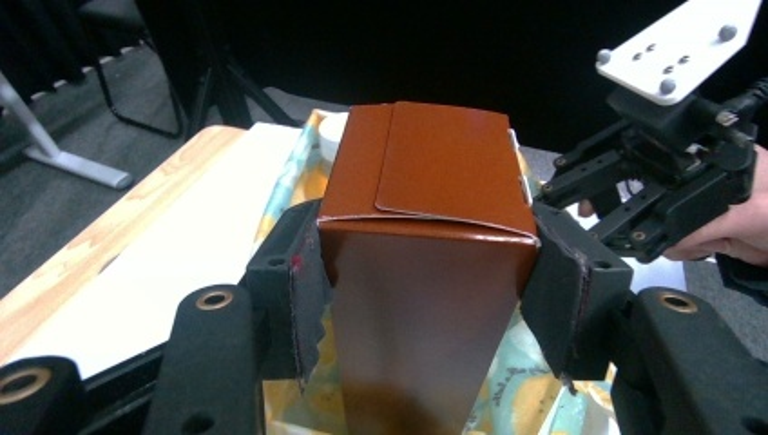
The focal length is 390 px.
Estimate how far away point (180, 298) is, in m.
0.345
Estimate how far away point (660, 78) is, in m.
0.186
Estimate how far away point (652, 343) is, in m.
0.060
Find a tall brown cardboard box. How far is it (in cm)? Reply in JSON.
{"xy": [430, 241], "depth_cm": 8.6}
